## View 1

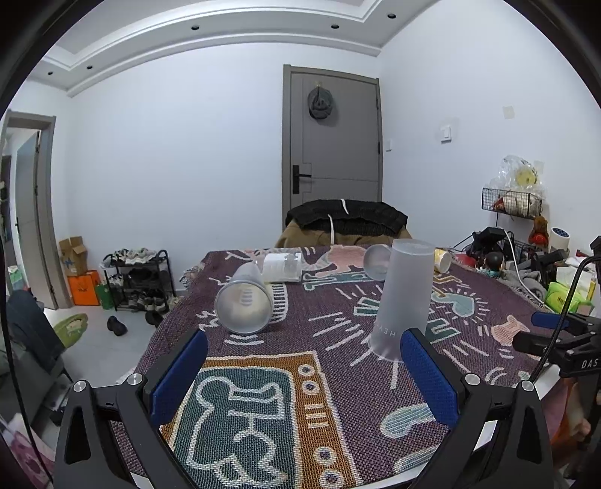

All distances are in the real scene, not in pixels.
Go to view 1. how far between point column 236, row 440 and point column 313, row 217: 82.1 cm
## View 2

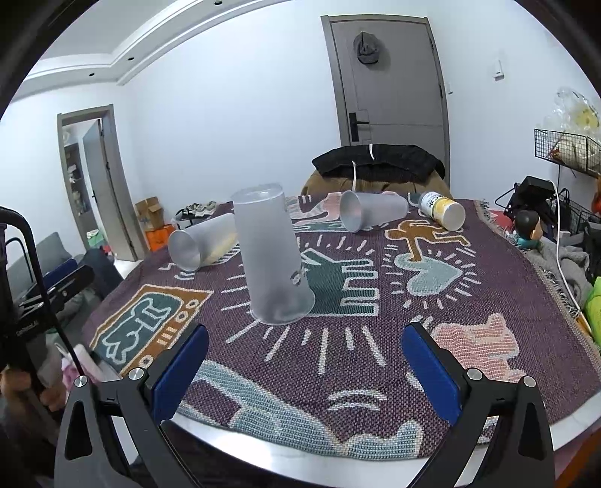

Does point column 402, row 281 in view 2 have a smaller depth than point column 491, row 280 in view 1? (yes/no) yes
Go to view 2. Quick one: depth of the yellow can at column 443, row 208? 40.8 cm
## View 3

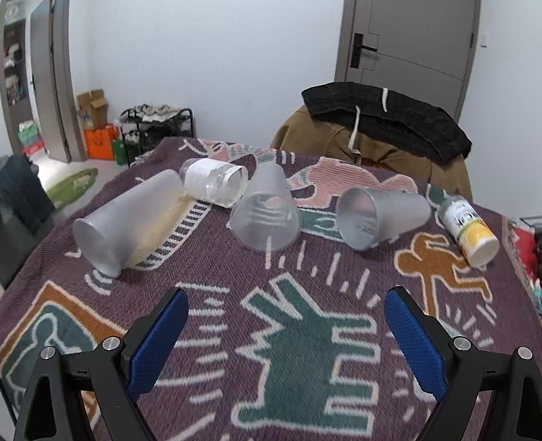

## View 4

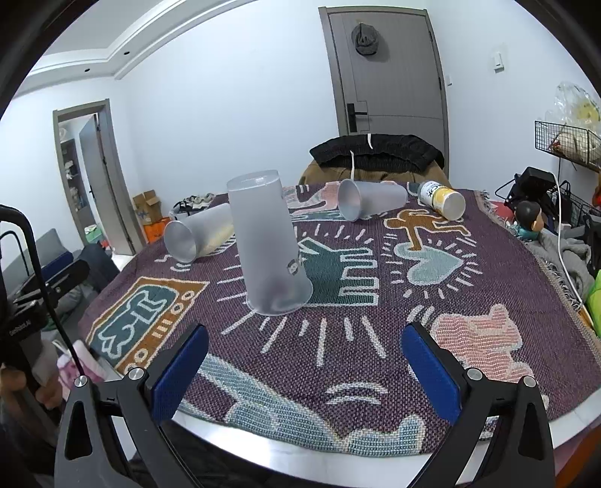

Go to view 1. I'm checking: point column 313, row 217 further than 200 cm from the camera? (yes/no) no
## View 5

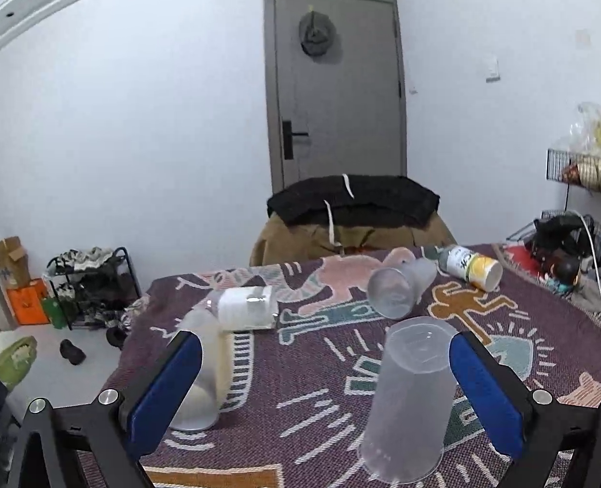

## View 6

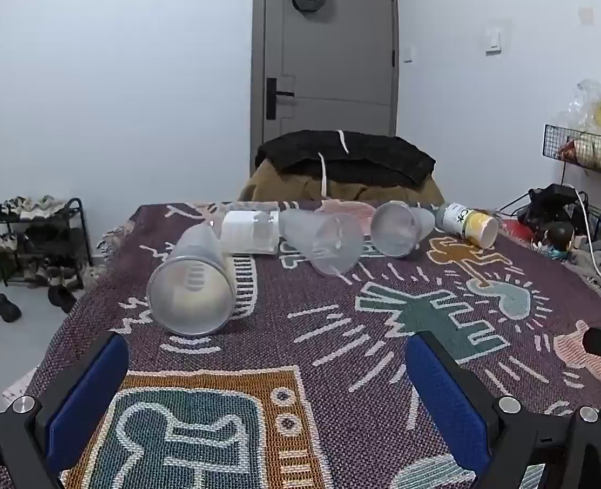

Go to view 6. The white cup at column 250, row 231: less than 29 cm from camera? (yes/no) no
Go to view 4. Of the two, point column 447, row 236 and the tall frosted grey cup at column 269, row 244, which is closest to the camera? the tall frosted grey cup at column 269, row 244
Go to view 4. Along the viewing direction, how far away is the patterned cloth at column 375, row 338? 21.3 cm
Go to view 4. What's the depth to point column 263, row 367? 20.2 cm
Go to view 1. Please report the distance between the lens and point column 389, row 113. 158.8 cm
